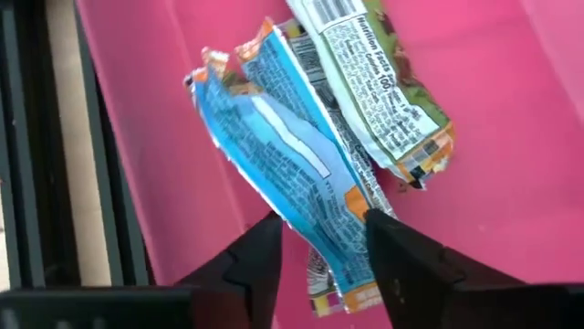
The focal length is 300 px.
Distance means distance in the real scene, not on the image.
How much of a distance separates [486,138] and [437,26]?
0.197ft

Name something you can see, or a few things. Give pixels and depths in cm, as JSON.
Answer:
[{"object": "bright blue granola bar", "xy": [274, 137], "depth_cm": 10.9}]

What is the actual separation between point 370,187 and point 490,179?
6.5 centimetres

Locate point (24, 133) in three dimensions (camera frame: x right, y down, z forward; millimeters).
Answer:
(-152, -19, 164)

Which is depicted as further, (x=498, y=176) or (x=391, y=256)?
(x=498, y=176)

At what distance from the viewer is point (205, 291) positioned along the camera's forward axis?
0.129 feet

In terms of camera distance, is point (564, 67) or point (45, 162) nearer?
point (564, 67)

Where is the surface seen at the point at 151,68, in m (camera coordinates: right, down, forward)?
(-0.078, -0.054, 0.160)

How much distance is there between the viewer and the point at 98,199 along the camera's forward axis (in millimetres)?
162

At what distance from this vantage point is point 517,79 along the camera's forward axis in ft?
0.454

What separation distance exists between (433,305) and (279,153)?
0.219 ft

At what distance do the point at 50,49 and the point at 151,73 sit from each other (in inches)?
2.94

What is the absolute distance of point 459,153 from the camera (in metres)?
0.139

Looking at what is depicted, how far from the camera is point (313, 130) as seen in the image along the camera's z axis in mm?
111

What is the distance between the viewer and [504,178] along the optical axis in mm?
135

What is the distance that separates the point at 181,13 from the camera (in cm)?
16.6

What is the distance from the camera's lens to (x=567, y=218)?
0.130 metres

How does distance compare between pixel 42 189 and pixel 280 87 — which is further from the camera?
pixel 42 189
